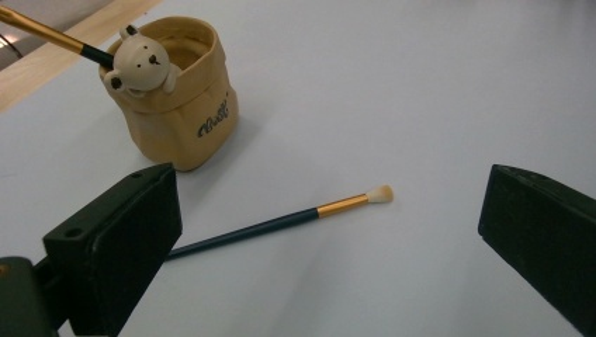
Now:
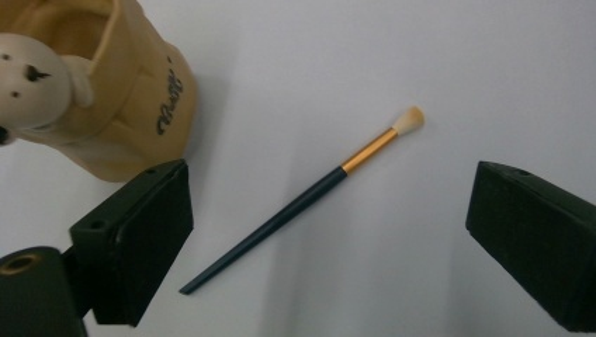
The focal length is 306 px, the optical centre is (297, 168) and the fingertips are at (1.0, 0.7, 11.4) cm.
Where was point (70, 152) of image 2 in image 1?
[136, 120]
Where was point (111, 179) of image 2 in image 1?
[149, 155]
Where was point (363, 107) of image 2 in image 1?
[350, 174]
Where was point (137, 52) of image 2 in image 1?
[210, 78]
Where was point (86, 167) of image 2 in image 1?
[136, 138]
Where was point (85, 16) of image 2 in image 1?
[189, 54]
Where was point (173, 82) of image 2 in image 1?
[223, 108]
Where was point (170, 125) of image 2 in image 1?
[207, 134]
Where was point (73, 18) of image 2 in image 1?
[182, 54]
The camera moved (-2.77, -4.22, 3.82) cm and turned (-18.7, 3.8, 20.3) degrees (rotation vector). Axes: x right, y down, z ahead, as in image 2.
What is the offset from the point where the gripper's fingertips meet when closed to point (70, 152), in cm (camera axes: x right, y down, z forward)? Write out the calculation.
Same point in image 1: (136, 120)
Lens distortion: small
With the camera's turn undone = (136, 120) rotated by (18.7, -3.8, -20.3) degrees = (69, 80)
Shift in y = 80 − 152 = -72 px
Pixels from centre = 80 − 168 = -88 px
Depth = (focal length × move down − pixels from centre × move ahead) ÷ shift = (306 × (-4.22) − (-88) × 3.82) ÷ (-72) = (-1291.32 − (-336.16)) ÷ (-72) = -955.16 ÷ (-72) = 13.3 cm
Right of the camera = (x − centre x) × depth ÷ focal length = (70 − 297) × 13.3 ÷ 306 = -9.9 cm
Down from the camera = (y − centre y) × depth ÷ focal length = (152 − 168) × 13.3 ÷ 306 = -0.7 cm
Offset = (right, down, depth) − fingertips = (-9.9, -0.7, 13.3) − (1.0, 0.7, 11.4) = (-10.9, -1.4, 1.9) cm
Between the fingers? no
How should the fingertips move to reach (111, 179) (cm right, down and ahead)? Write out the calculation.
Same point in image 1: (149, 155)
Lens distortion: small
With the camera's turn undone = (149, 155) rotated by (18.7, -3.8, -20.3) degrees = (103, 112)
Shift in y = 112 − 179 = -67 px
Pixels from centre = 112 − 168 = -56 px
Depth = (focal length × move down − pixels from centre × move ahead) ÷ shift = (306 × (-4.22) − (-56) × 3.82) ÷ (-67) = (-1291.32 − (-213.92)) ÷ (-67) = -1077.4 ÷ (-67) = 16.1 cm
Right of the camera = (x − centre x) × depth ÷ focal length = (111 − 297) × 16.1 ÷ 306 = -9.8 cm
Down from the camera = (y − centre y) × depth ÷ focal length = (179 − 168) × 16.1 ÷ 306 = 0.6 cm
Offset = (right, down, depth) − fingertips = (-9.8, 0.6, 16.1) − (1.0, 0.7, 11.4) = (-10.8, -0.1, 4.7) cm
Between the fingers? no
